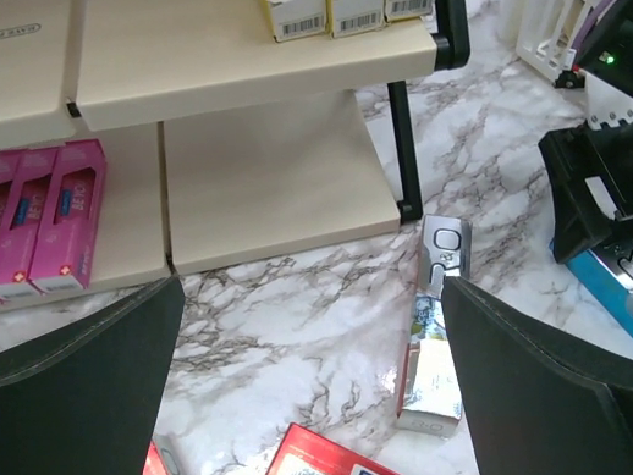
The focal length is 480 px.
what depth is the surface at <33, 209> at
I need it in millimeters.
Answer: 464 mm
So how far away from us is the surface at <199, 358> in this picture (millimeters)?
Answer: 444 mm
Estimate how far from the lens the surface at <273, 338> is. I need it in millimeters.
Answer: 451 mm
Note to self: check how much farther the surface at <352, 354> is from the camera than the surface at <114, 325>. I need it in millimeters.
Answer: 334 mm
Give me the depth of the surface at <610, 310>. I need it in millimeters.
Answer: 450 mm
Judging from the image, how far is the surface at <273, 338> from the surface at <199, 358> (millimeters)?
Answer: 69 mm
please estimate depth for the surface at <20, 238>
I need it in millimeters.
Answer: 441 mm
